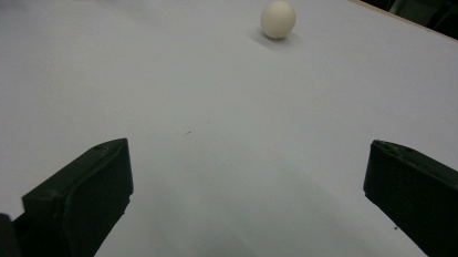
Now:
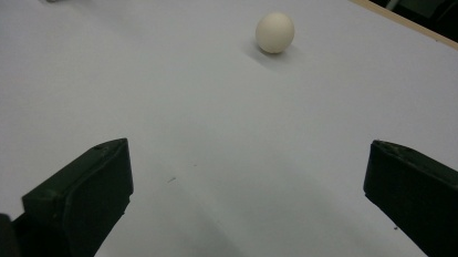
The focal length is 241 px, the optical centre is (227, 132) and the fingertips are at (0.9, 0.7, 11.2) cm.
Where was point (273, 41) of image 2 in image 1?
[276, 26]
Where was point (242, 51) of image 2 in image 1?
[248, 36]
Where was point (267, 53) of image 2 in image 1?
[270, 39]
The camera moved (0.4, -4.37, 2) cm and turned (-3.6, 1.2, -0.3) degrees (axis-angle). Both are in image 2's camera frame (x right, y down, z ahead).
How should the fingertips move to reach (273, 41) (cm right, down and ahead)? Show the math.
Match in image 1: (276, 26)
Lens distortion: small
Without the rotation = (276, 26) rotated by (3.6, -1.2, 0.3) degrees = (273, 8)
Shift in y = 8 - 41 = -33 px
Pixels from centre = 8 - 132 = -124 px
Depth = (focal length · move down - pixels from centre · move ahead) / shift = (241 · (-4.37) - (-124) · 2) / (-33) = (-1053.17 - (-248)) / (-33) = -805.17 / (-33) = 24.4 cm
Right of the camera = (x - centre x) · depth / focal length = (273 - 227) · 24.4 / 241 = 4.7 cm
Down from the camera = (y - centre y) · depth / focal length = (41 - 132) · 24.4 / 241 = -9.2 cm
Offset = (right, down, depth) - fingertips = (4.7, -9.2, 24.4) - (0.9, 0.7, 11.2) = (3.8, -9.9, 13.2) cm
If I closed now, would that point be between the fingertips? no
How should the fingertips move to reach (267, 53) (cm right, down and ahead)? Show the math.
Match in image 1: (270, 39)
Lens distortion: small
Without the rotation = (270, 39) rotated by (3.6, -1.2, 0.3) degrees = (266, 22)
Shift in y = 22 - 53 = -31 px
Pixels from centre = 22 - 132 = -110 px
Depth = (focal length · move down - pixels from centre · move ahead) / shift = (241 · (-4.37) - (-110) · 2) / (-31) = (-1053.17 - (-220)) / (-31) = -833.17 / (-31) = 26.9 cm
Right of the camera = (x - centre x) · depth / focal length = (267 - 227) · 26.9 / 241 = 4.5 cm
Down from the camera = (y - centre y) · depth / focal length = (53 - 132) · 26.9 / 241 = -8.8 cm
Offset = (right, down, depth) - fingertips = (4.5, -8.8, 26.9) - (0.9, 0.7, 11.2) = (3.6, -9.5, 15.7) cm
If I closed now, would that point be between the fingertips? no
